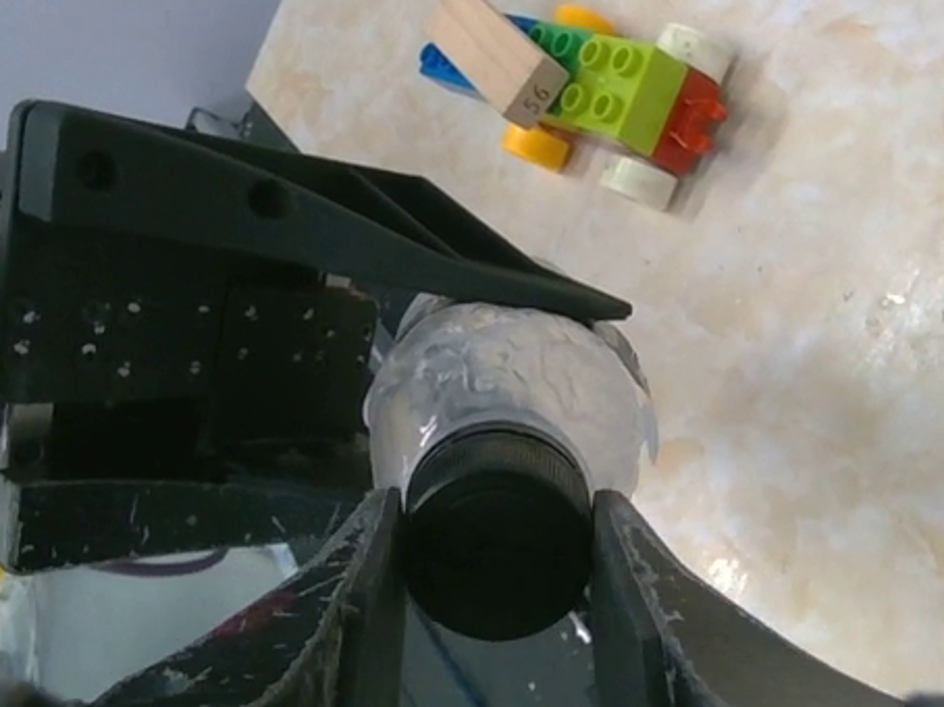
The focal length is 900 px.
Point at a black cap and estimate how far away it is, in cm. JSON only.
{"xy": [500, 529], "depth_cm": 13.0}
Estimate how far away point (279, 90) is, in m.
0.593
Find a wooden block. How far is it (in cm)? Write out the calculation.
Pixel: (493, 53)
Opposite edges: (470, 81), (516, 28)
Apparent size = sqrt((516 - 470)^2 + (81 - 28)^2) = 70 px
Physical size ≈ 2.5 cm
Depth = focal length * physical size / apparent size = 900 * 2.5 / 70 = 32.1 cm
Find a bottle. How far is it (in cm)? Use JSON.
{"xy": [506, 406], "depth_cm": 15.9}
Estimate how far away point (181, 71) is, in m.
0.664
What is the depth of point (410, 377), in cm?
17.8
